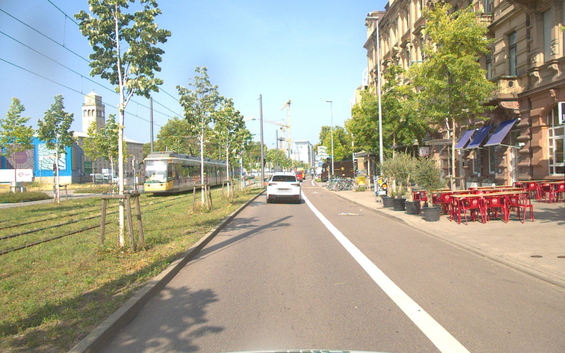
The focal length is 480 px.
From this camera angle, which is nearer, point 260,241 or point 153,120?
point 260,241

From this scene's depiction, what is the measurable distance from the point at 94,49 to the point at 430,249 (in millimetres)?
7624

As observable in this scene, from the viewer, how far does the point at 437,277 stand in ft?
23.0

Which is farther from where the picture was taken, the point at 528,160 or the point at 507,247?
the point at 528,160

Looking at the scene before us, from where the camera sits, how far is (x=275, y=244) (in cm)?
1051

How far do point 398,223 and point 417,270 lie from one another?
25.4 feet

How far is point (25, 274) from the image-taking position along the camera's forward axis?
7.59 m

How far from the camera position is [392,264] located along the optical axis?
821 centimetres

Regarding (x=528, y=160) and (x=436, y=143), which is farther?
(x=436, y=143)

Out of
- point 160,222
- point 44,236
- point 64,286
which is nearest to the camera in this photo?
point 64,286

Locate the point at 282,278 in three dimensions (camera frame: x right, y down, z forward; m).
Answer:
(-0.07, 1.48, 7.06)

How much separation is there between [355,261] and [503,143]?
18828mm

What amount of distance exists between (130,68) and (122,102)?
62 centimetres

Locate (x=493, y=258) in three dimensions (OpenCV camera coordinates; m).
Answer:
(3.77, 1.47, 8.67)

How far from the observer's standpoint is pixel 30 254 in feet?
32.2

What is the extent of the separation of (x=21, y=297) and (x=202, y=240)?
173 inches

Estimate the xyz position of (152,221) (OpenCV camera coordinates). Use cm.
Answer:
(-466, 159, 1649)

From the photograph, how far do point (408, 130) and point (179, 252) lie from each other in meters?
21.5

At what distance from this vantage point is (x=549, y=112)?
67.0 ft

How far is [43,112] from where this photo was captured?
2766 centimetres

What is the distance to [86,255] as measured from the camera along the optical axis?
9010 mm

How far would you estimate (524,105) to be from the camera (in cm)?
2220

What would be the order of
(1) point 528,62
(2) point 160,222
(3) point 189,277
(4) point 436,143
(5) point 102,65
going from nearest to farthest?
(3) point 189,277 → (5) point 102,65 → (2) point 160,222 → (1) point 528,62 → (4) point 436,143
